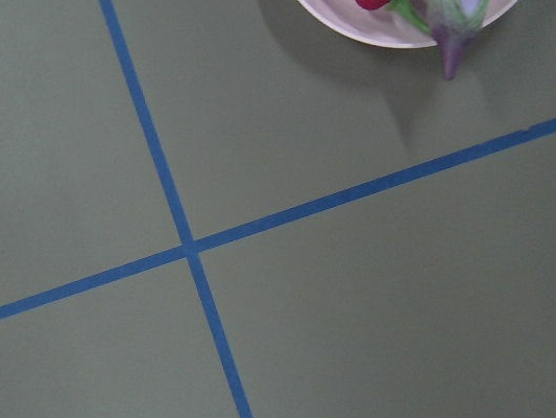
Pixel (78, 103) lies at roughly 38.7 centimeters from the camera.
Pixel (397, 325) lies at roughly 36.7 centimeters from the camera.
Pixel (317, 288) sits 37.1 centimeters from the camera.
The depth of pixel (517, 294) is 36.1 centimeters.
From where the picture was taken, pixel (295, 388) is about 37.1 centimeters away.
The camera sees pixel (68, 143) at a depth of 38.7 centimeters.
